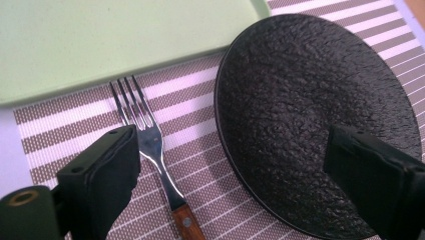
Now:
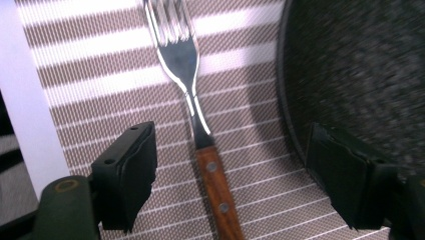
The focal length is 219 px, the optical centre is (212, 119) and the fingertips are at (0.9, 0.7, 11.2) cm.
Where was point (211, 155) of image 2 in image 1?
[184, 212]
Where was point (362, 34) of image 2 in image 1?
[272, 102]
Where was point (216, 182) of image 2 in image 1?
[193, 235]
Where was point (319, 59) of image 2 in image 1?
[249, 122]
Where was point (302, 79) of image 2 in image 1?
[240, 138]
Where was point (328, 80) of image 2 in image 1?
[259, 136]
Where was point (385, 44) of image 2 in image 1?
[289, 106]
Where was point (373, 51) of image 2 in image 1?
[283, 112]
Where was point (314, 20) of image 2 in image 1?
[237, 100]
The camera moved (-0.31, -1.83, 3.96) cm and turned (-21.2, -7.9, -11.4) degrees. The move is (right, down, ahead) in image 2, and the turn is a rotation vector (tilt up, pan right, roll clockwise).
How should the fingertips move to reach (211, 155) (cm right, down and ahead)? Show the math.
Same point in image 1: (184, 212)
Lens distortion: small
Without the rotation = (184, 212) rotated by (21.2, 7.9, 11.4) degrees = (207, 122)
Disparity in y = 122 - 155 = -33 px
Pixels from centre = 122 - 119 = 3 px
Depth = (focal length × move down - pixels from centre × move ahead) / disparity = (219 × (-1.83) - 3 × 3.96) / (-33) = (-400.77 - 11.88) / (-33) = -412.65 / (-33) = 12.5 cm
Right of the camera = (x - centre x) × depth / focal length = (211 - 212) × 12.5 / 219 = -0.1 cm
Down from the camera = (y - centre y) × depth / focal length = (155 - 119) × 12.5 / 219 = 2.1 cm
From the fingertips = (right, down, depth) - fingertips = (-0.1, 2.1, 12.5) - (0.9, 0.7, 11.2) = (-1.0, 1.4, 1.3) cm
Would closing now pinch that exact spot? maybe
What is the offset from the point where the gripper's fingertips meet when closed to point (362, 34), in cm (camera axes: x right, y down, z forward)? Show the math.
Same point in image 1: (272, 102)
Lens distortion: small
Without the rotation = (272, 102) rotated by (21.2, 7.9, 11.4) degrees = (325, 29)
Disparity in x = 325 - 362 = -37 px
Pixels from centre = 325 - 212 = 113 px
Depth = (focal length × move right - pixels from centre × move ahead) / disparity = (219 × (-0.31) - 113 × 3.96) / (-37) = (-67.89 - 447.48) / (-37) = -515.37 / (-37) = 13.9 cm
Right of the camera ≈ 9.7 cm
Down from the camera ≈ -5.5 cm
From the fingertips = (right, down, depth) - fingertips = (9.7, -5.5, 13.9) - (0.9, 0.7, 11.2) = (8.8, -6.2, 2.7) cm
Would closing now pinch that exact spot? no
